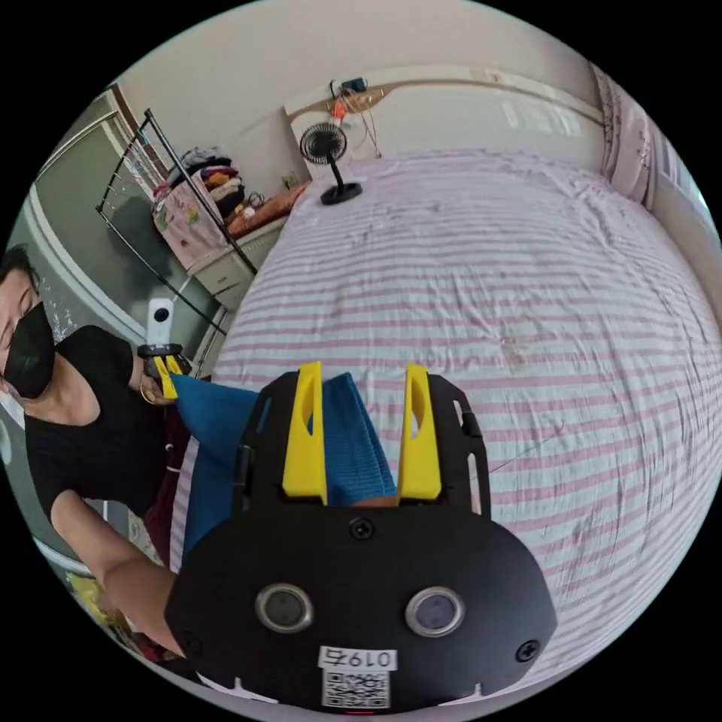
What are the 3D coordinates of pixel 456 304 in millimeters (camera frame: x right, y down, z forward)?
(198, -132, 418)

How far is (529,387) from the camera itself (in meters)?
0.30

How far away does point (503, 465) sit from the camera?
255mm

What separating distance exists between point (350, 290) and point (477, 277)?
317 mm

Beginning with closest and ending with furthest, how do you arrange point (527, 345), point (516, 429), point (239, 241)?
point (516, 429)
point (527, 345)
point (239, 241)

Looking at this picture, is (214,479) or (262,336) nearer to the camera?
(214,479)

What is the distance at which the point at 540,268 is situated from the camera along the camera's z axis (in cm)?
39.4

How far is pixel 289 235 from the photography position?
82.1cm

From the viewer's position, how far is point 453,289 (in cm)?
43.9

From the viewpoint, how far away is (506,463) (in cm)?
25.4

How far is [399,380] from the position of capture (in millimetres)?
375

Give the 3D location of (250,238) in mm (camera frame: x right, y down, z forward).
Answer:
(-841, -940, 1250)

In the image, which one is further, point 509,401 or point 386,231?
point 386,231

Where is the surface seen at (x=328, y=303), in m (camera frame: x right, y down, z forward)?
(-0.095, -0.164, 0.532)

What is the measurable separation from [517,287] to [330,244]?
60.9 cm

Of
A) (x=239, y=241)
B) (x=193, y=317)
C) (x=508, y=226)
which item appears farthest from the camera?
(x=193, y=317)

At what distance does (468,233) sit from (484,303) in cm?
28.9

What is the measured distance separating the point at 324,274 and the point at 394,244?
231 mm

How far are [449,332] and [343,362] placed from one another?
0.22m

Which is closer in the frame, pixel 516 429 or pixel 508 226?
pixel 516 429

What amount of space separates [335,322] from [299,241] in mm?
518

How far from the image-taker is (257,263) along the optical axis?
4.839 feet

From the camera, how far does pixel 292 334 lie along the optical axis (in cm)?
51.5
